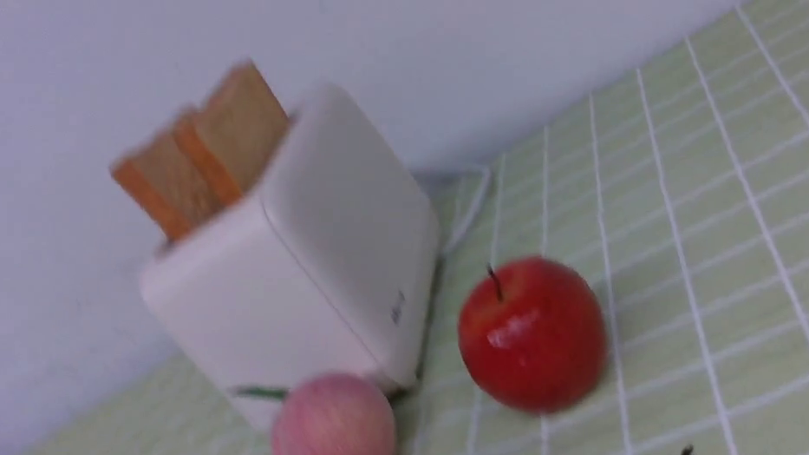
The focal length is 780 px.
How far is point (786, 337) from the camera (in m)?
0.374
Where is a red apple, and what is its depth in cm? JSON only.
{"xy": [531, 315], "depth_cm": 40.2}
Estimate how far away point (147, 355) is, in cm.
100.7
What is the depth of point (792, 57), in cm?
57.4
